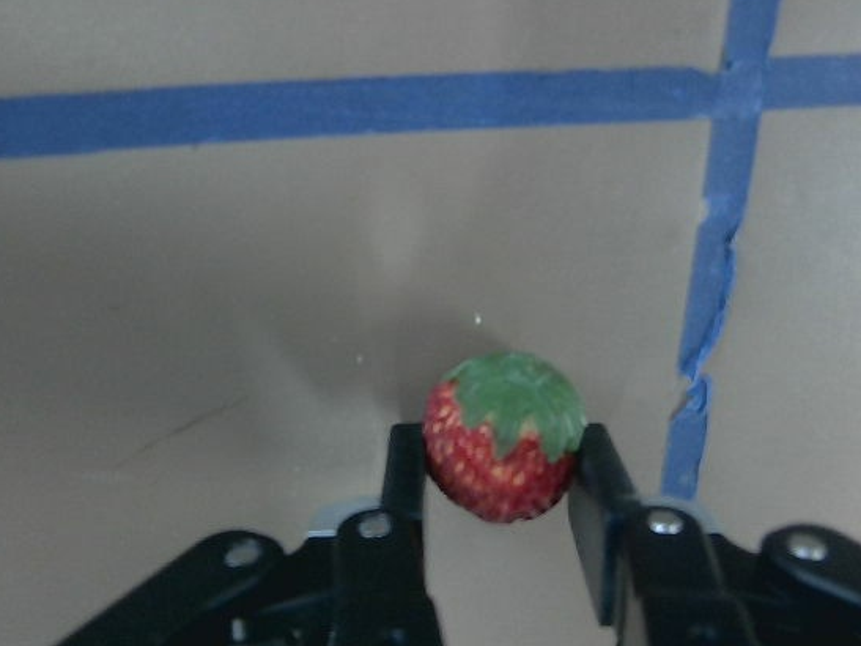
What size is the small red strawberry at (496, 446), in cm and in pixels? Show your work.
Physical size ≈ 3.3 cm
Endpoints: (478, 514), (522, 353)
Size in the image = √((522 − 478)² + (514 − 353)²) = 167 px
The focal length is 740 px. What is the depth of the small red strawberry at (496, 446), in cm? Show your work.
Distance = focal length × physical size / size in the image = 740 × 3.3 / 167 = 14.6 cm
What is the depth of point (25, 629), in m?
0.17
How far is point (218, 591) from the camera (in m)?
0.10
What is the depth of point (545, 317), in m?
0.15
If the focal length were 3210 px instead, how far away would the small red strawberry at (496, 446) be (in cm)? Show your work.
Distance = focal length × physical size / size in the image = 3210 × 3.3 / 167 = 63.4 cm
